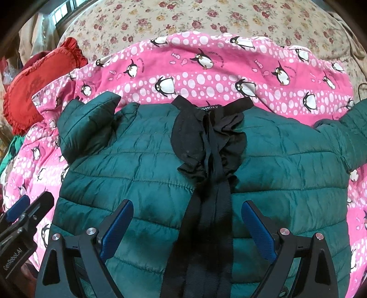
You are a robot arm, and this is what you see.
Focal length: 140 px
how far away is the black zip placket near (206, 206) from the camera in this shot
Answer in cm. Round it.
It's 14 cm away.

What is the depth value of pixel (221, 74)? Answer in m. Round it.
It's about 0.27 m away.

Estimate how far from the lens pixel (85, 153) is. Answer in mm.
Its depth is about 203 mm.

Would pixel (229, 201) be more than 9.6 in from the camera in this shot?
nope

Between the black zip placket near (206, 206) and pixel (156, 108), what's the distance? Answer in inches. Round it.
About 10 in, straight-line.

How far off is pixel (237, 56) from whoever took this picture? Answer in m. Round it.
It's about 0.23 m away.

